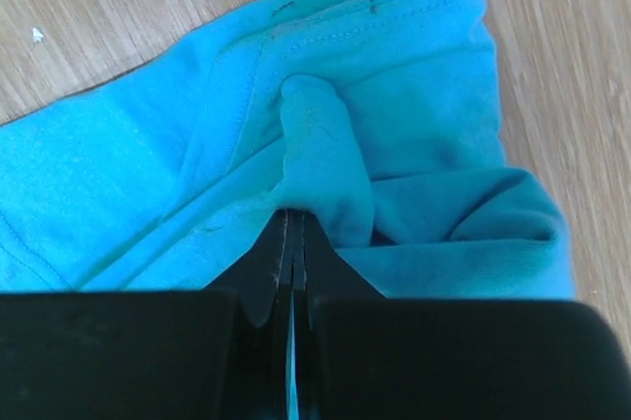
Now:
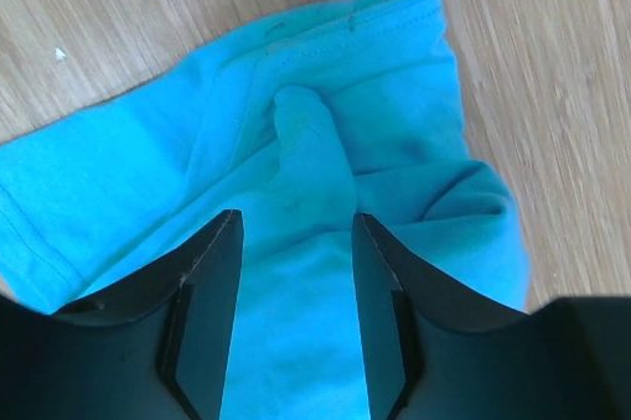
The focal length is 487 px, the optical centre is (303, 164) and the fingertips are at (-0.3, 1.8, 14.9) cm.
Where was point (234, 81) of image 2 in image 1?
[236, 68]
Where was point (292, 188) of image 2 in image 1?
[300, 195]
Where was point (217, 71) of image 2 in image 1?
[216, 56]
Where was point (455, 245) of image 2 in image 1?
[492, 276]
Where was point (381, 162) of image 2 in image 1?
[403, 167]
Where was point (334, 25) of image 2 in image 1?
[352, 4]
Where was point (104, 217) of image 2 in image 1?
[90, 219]
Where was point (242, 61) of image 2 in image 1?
[245, 45]
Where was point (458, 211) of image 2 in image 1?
[495, 231]
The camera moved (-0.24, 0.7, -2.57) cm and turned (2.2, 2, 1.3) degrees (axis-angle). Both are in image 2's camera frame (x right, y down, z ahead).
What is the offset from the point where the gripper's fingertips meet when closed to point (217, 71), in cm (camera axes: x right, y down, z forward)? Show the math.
In image 1: (216, 56)
Lens distortion: small
With the camera's turn undone = (216, 56) rotated by (-2.2, -2, -1.3) degrees = (197, 77)
Disparity in x = 197 - 217 = -20 px
Pixels from centre = 197 - 303 = -106 px
Depth = (focal length * move right - pixels from centre * move ahead) / disparity = (487 * (-0.24) - (-106) * (-2.57)) / (-20) = (-116.88 - 272.42) / (-20) = -389.3 / (-20) = 19.5 cm
Right of the camera = (x - centre x) * depth / focal length = (217 - 303) * 19.5 / 487 = -3.4 cm
Down from the camera = (y - centre y) * depth / focal length = (71 - 164) * 19.5 / 487 = -3.7 cm
From the fingertips = (right, down, depth) - fingertips = (-3.4, -3.7, 19.5) - (-0.3, 1.8, 14.9) = (-3.1, -5.5, 4.6) cm
Between the fingers? no
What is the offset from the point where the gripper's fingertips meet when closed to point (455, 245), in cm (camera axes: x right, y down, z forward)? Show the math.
In image 1: (492, 276)
Lens distortion: small
With the camera's turn undone = (492, 276) rotated by (-2.2, -2, -1.3) degrees = (477, 290)
Disparity in y = 290 - 245 = 45 px
Pixels from centre = 290 - 164 = 126 px
Depth = (focal length * move down - pixels from centre * move ahead) / disparity = (487 * 0.7 - 126 * (-2.57)) / 45 = (340.9 - (-323.82)) / 45 = 664.72 / 45 = 14.8 cm
Right of the camera = (x - centre x) * depth / focal length = (455 - 303) * 14.8 / 487 = 4.6 cm
Down from the camera = (y - centre y) * depth / focal length = (245 - 164) * 14.8 / 487 = 2.5 cm
From the fingertips = (right, down, depth) - fingertips = (4.6, 2.5, 14.8) - (-0.3, 1.8, 14.9) = (4.9, 0.7, -0.1) cm
Between the fingers? maybe
